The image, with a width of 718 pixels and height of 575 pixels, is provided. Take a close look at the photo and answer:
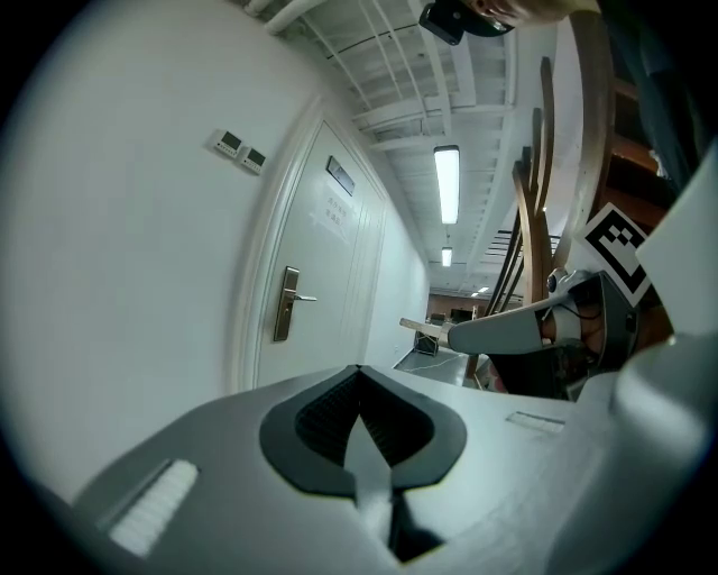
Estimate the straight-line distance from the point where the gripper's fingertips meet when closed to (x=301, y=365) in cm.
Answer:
84.6

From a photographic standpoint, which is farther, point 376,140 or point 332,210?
point 376,140

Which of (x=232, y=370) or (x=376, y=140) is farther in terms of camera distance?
(x=376, y=140)

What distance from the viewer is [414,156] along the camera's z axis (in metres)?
1.41

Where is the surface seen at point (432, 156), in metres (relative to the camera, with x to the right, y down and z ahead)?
(0.717, -1.253, 1.350)

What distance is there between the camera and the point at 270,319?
2.126 feet

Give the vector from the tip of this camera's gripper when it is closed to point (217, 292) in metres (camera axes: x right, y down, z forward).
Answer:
(-0.459, -0.029, 0.338)

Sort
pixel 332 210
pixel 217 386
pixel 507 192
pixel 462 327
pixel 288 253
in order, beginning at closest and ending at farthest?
pixel 462 327 < pixel 217 386 < pixel 288 253 < pixel 332 210 < pixel 507 192

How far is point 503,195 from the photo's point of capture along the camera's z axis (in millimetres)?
1313

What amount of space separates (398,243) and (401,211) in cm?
41.0

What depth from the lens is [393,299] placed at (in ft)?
6.61

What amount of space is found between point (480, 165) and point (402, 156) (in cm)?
80.0

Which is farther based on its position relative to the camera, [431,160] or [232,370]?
[431,160]

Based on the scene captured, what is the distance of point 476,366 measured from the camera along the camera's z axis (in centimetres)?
229.2

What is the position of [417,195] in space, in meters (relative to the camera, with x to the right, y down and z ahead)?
(0.774, -1.170, 2.018)

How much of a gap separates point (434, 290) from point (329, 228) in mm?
4085

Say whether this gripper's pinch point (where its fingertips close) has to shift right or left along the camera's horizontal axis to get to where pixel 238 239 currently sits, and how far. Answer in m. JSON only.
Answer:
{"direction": "left", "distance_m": 0.414}

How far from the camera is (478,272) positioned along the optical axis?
3.47 m

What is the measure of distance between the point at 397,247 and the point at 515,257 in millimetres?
1239

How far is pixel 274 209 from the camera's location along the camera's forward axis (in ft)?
1.92

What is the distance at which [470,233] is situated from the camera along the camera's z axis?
2.61 metres

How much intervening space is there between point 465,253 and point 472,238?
0.75m

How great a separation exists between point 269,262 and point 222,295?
0.705 feet

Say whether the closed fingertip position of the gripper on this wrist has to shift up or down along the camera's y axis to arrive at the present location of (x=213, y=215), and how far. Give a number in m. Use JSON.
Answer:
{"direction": "up", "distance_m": 0.268}

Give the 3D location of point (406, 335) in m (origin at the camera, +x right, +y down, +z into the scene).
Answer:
(0.846, 0.895, 2.883)

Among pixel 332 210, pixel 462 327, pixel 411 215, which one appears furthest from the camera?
pixel 411 215

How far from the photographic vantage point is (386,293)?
1787mm
